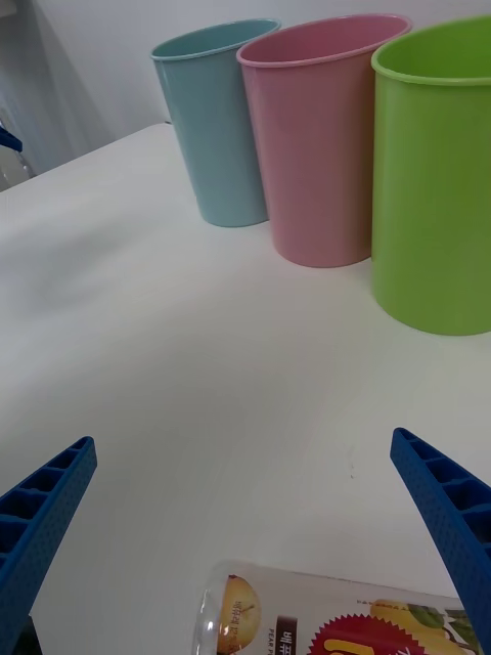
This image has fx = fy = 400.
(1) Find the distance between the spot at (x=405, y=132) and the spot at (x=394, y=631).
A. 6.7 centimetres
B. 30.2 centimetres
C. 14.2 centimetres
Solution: B.
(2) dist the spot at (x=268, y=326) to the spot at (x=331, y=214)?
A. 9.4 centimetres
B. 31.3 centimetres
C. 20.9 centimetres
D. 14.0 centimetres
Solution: D.
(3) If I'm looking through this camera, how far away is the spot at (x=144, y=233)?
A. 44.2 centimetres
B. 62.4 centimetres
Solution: B.
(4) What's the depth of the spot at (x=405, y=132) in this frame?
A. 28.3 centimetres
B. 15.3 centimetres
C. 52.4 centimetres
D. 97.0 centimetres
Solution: A.
